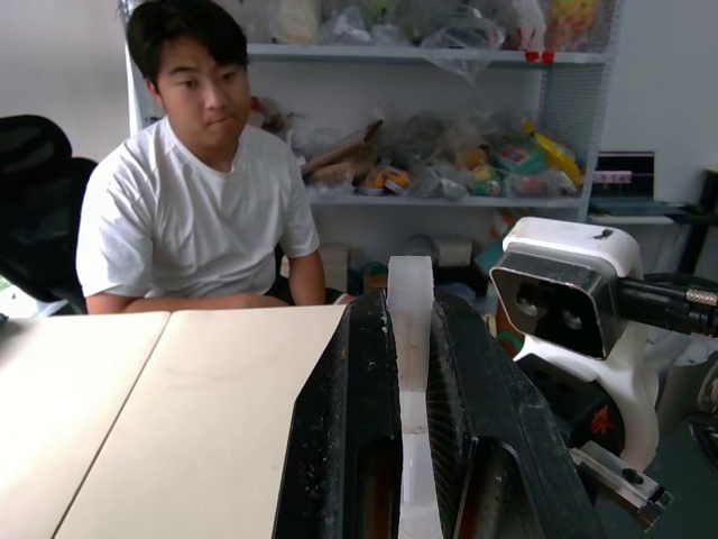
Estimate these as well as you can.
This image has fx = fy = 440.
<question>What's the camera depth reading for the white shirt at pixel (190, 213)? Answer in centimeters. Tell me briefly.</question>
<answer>It's about 87.6 cm away.</answer>
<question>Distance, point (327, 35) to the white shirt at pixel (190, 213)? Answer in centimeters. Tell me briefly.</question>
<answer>About 82.4 cm.</answer>
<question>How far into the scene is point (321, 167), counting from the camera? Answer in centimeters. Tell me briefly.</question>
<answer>It's roughly 156.9 cm from the lens.</answer>
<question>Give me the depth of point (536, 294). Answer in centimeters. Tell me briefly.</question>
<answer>16.0 cm, roughly.</answer>
